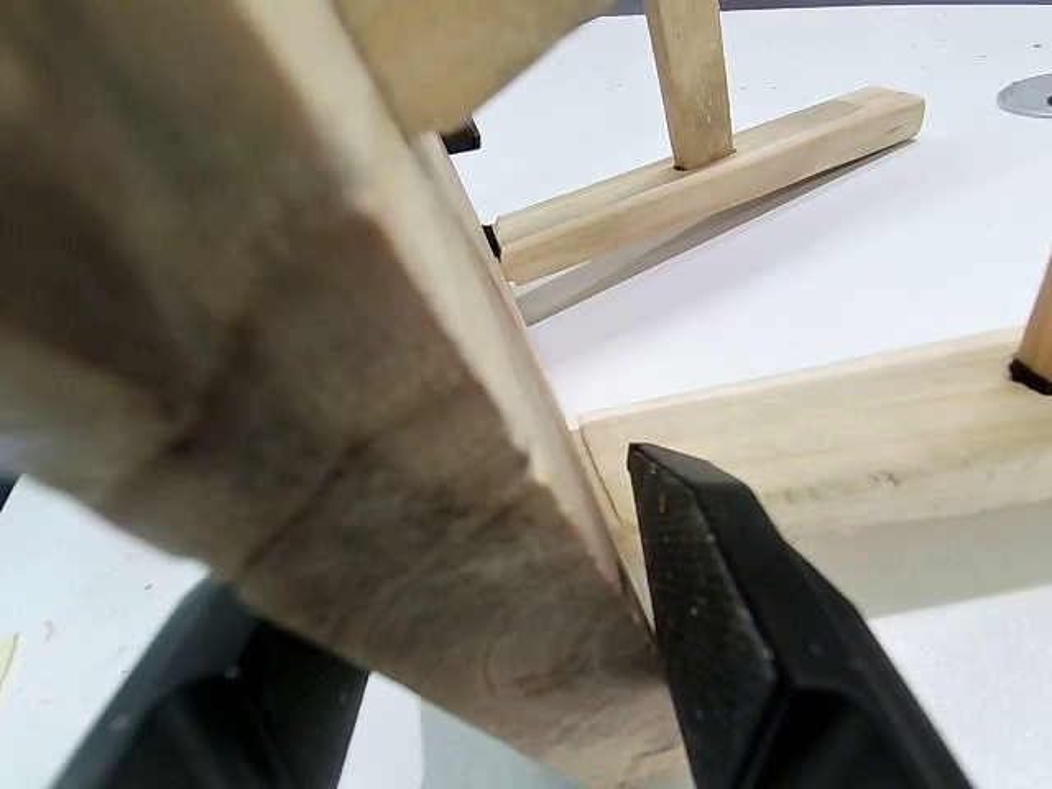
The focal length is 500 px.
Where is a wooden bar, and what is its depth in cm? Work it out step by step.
Location: (684, 25)
Edge pixels: (661, 86), (725, 77)
Span in the image = √((725 - 661)² + (86 - 77)²) = 65 px
Actual span ≈ 3.0 cm
Depth = focal length × actual span / span in the image = 500 × 3.0 / 65 = 23.1 cm
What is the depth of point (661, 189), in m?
0.25
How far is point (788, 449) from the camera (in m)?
0.13
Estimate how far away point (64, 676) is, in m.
0.17
